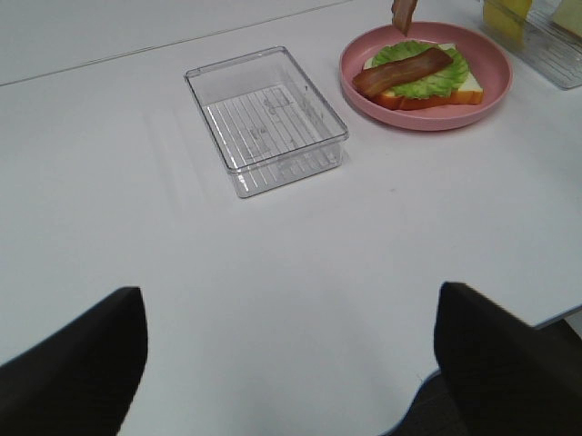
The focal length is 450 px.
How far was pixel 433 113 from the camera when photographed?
1.762 ft

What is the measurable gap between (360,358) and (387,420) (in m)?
0.047

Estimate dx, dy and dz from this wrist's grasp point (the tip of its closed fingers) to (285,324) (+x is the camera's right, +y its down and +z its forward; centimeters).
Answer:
(-0.3, 7.5, 25.8)

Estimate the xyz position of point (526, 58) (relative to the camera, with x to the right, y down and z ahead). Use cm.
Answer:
(31.6, -18.6, 60.3)

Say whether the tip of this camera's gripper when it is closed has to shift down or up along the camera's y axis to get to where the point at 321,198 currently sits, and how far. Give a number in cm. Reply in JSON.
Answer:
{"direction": "up", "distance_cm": 3.2}

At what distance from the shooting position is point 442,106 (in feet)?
1.784

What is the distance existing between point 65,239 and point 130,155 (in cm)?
12.4

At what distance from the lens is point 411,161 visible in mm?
497

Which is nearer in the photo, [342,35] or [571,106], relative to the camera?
[571,106]

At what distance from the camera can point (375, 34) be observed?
62.4 centimetres

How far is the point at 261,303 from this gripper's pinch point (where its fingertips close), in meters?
0.279

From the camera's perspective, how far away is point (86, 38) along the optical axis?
2.307 ft

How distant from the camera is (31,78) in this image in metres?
0.640

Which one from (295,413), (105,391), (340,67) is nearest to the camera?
(105,391)

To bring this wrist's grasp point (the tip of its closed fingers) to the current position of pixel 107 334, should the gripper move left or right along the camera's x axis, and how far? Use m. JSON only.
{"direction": "left", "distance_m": 0.039}

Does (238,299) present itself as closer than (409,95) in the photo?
Yes

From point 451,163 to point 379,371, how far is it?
24.7 centimetres

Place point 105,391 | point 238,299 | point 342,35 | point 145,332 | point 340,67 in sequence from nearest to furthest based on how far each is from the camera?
point 105,391, point 145,332, point 238,299, point 340,67, point 342,35

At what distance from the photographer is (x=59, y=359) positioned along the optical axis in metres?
0.082

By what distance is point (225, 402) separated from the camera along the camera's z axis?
1.117 ft

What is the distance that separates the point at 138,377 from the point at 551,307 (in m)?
0.371

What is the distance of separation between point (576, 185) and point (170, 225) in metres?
0.415

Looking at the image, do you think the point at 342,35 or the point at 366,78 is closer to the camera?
the point at 366,78

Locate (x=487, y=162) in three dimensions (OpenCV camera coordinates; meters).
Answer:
(0.215, -0.039, 0.490)

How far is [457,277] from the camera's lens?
0.400 meters

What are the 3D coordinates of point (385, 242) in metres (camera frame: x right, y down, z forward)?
(0.091, 0.042, 0.429)

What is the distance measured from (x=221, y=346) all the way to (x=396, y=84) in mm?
362
